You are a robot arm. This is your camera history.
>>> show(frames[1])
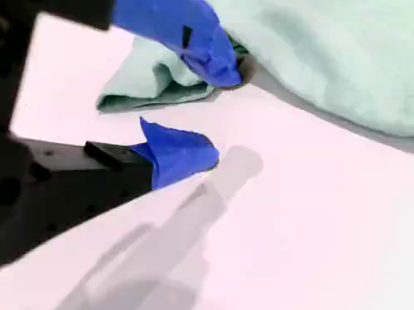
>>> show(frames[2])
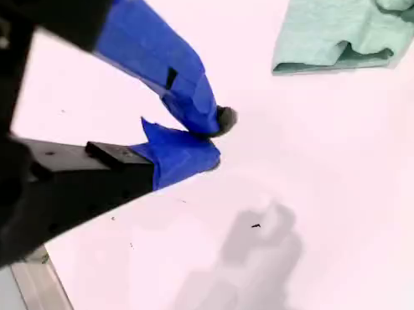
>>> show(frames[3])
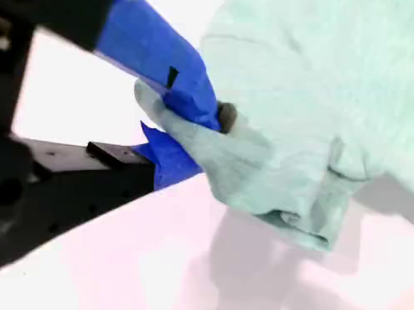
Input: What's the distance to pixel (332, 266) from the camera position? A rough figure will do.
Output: 0.13 m
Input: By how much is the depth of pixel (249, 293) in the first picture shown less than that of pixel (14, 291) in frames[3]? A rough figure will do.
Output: 0.15 m
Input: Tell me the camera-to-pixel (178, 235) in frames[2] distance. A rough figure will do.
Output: 0.22 m
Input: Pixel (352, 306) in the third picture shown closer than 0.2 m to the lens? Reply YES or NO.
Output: YES
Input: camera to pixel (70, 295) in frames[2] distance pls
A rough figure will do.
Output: 0.27 m
